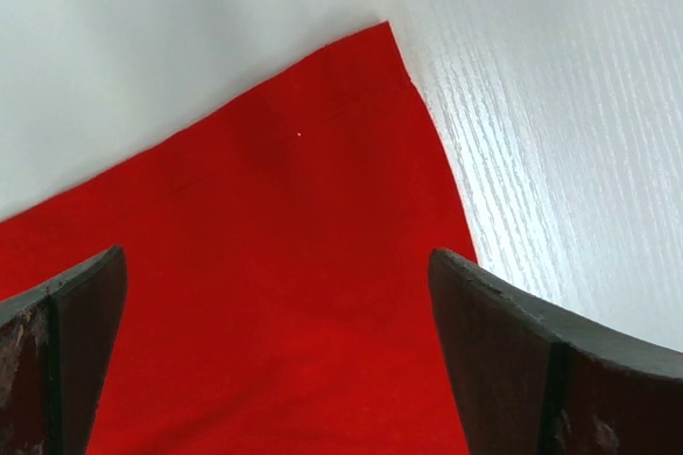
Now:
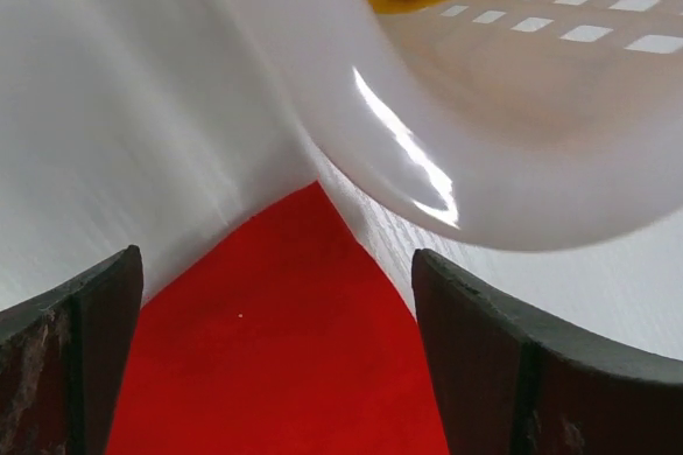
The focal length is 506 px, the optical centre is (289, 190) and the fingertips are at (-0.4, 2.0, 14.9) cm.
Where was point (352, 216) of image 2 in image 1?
[411, 61]
